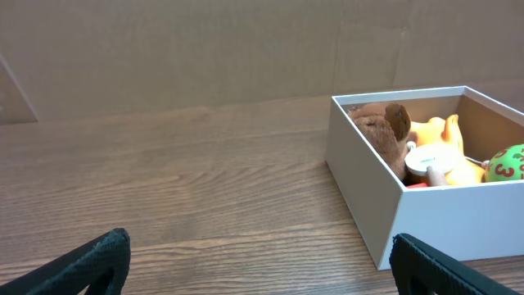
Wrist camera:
Q: Quick one: lateral offset from the jaws to the yellow duck toy? (Unit: mm)
A: 223 mm to the right, approximately.
Q: Does the brown plush animal appear on the left or right relative to the tool tip?
A: The answer is right.
Q: Sideways distance, fingertips to the green ball? (Unit: mm)
A: Something like 225 mm to the right.
Q: What distance along the pointing axis separates the jaws from the yellow duck toy? (Unit: mm)
A: Still 240 mm.
Q: Is the gripper going to be short of the green ball even after moving 300 mm in the direction it points?
A: no
